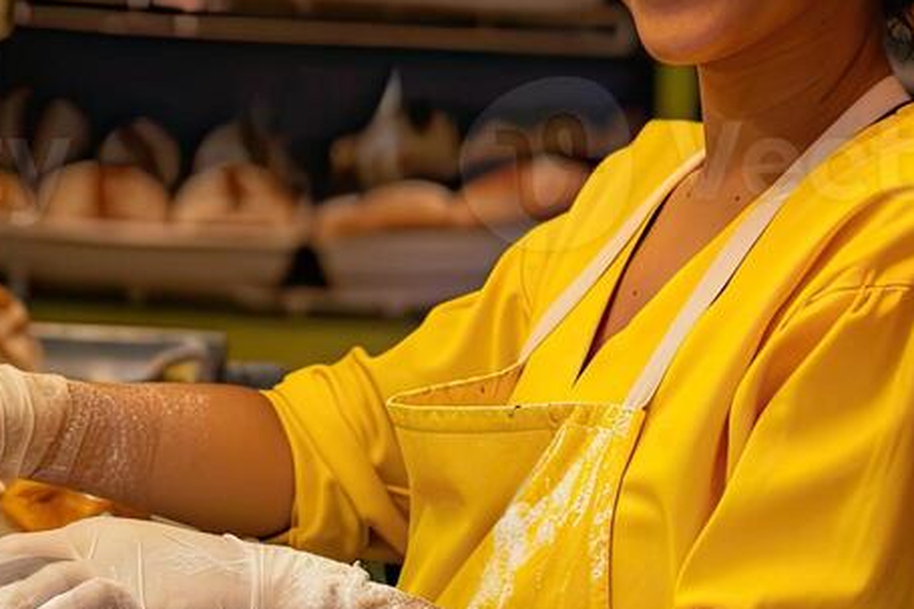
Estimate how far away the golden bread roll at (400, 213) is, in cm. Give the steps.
Edge pixels: (316, 216), (462, 203)
True size ≈ 23.6 cm
Apparent size = sqrt((462 - 316)^2 + (216 - 203)^2) = 147 px
Focal length ≈ 2250 px
Depth = focal length * true size / apparent size = 2250 * 23.6 / 147 = 361.2 cm
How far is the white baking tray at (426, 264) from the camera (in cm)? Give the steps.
Edge pixels: (318, 254), (511, 243)
True size ≈ 31.2 cm
Apparent size = sqrt((511 - 318)^2 + (254 - 243)^2) = 193 px
Depth = focal length * true size / apparent size = 2250 * 31.2 / 193 = 363.7 cm
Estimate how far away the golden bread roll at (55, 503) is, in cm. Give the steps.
Edge pixels: (4, 517), (109, 504)
True size ≈ 7.9 cm
Apparent size = sqrt((109 - 4)^2 + (517 - 504)^2) = 106 px
Depth = focal length * true size / apparent size = 2250 * 7.9 / 106 = 167.7 cm
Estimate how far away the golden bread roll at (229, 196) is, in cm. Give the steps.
Edge pixels: (174, 199), (303, 204)
True size ≈ 20.9 cm
Apparent size = sqrt((303 - 174)^2 + (204 - 199)^2) = 129 px
Depth = focal length * true size / apparent size = 2250 * 20.9 / 129 = 364.5 cm
